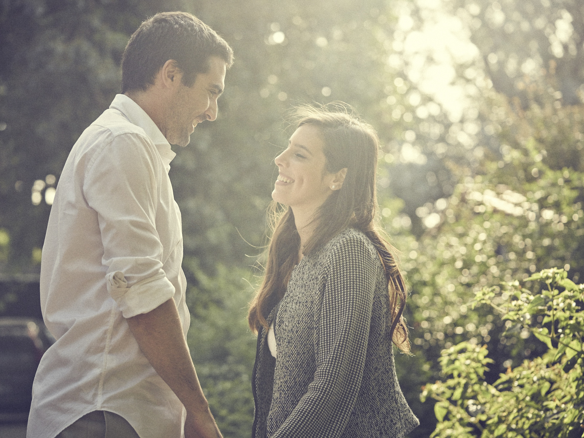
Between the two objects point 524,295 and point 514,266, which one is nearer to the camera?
point 524,295

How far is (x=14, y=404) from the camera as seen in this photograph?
9549 millimetres

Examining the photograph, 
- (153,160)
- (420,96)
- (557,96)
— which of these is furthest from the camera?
(420,96)

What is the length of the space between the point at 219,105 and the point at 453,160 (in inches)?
786

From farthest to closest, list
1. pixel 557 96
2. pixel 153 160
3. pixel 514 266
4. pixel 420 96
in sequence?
1. pixel 420 96
2. pixel 557 96
3. pixel 514 266
4. pixel 153 160

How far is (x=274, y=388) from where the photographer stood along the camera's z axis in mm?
2106

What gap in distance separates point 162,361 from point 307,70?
386 inches

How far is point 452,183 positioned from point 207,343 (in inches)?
833

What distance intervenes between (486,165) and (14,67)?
25.7 feet

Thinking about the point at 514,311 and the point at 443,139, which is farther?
the point at 443,139

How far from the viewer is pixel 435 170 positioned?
104 ft

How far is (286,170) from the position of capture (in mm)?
2342

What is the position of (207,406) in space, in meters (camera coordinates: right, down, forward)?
(-0.26, 0.57, 1.69)

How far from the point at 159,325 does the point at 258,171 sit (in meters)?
8.60

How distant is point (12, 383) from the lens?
9556 millimetres

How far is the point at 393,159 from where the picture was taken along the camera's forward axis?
40.6ft

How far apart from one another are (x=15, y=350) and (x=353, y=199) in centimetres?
940

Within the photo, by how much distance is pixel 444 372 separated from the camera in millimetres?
2777

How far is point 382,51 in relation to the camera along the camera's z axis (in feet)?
42.6

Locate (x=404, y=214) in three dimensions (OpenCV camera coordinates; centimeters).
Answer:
(633, -23, 3165)

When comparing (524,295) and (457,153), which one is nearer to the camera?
(524,295)

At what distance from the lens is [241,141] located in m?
10.1

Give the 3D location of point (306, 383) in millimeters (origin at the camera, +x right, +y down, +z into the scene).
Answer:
(50, 582, 1978)
